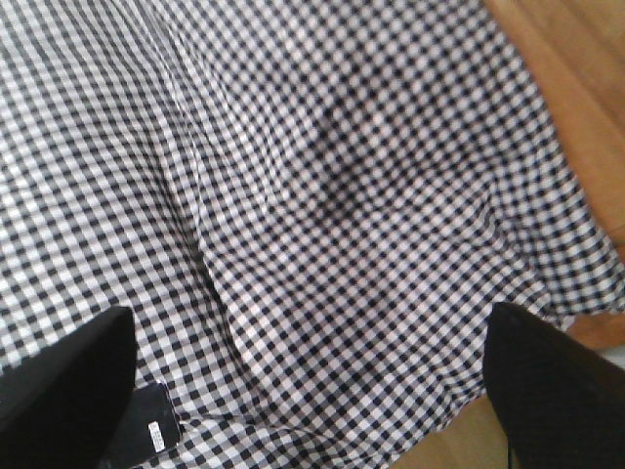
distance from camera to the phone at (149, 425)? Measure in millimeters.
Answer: 548 mm.
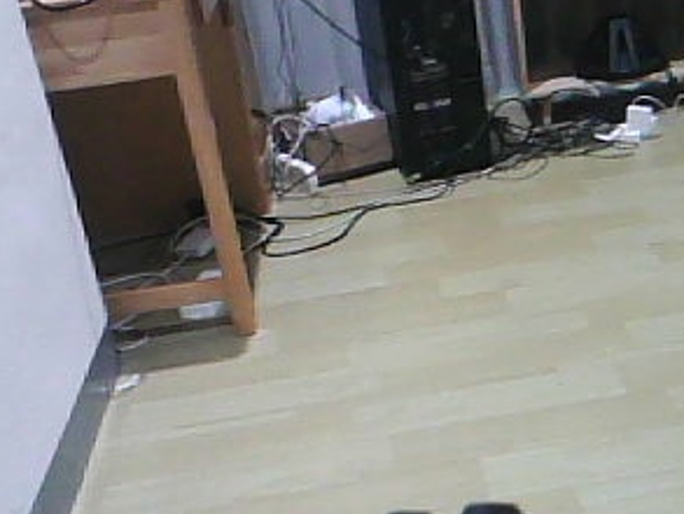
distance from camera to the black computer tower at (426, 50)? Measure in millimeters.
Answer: 3095 mm.
